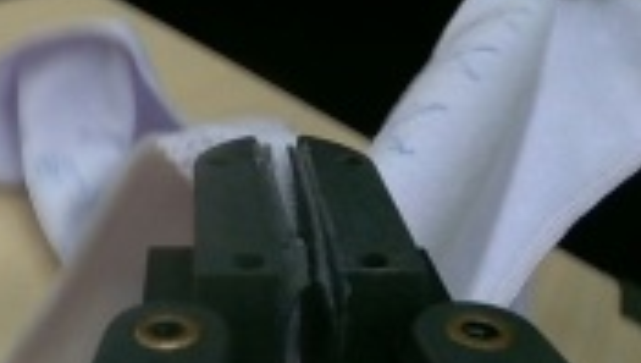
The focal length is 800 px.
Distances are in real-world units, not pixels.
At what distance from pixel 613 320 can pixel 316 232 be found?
0.494m

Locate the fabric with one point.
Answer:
[525,115]

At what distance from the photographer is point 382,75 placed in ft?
3.917

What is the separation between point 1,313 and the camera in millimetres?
359

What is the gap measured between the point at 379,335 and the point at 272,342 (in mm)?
10

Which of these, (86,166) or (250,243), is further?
(86,166)

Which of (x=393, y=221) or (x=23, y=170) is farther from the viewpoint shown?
(x=23, y=170)

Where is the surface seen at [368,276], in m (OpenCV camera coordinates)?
(0.004, 0.009, 0.078)

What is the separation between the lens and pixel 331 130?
24.61 inches

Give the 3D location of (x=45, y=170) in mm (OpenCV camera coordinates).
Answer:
(-147, -6, 408)

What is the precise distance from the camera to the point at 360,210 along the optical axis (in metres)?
0.091

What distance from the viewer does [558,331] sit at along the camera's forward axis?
0.509m

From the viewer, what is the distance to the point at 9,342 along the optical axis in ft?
1.137

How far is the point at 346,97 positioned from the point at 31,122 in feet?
2.756

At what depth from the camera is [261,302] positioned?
0.255 ft

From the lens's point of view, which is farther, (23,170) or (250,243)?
(23,170)

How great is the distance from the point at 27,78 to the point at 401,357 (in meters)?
0.407

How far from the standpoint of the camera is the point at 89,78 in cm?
44.4
